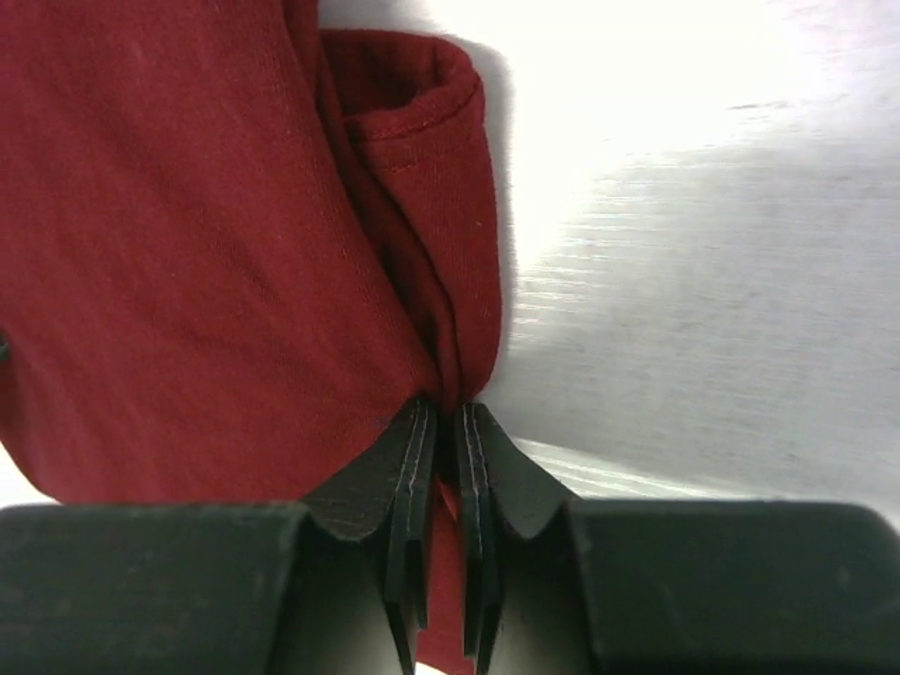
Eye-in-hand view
Right now, the cloth at pixel (x=211, y=211) is 7.7cm from the gripper tips.
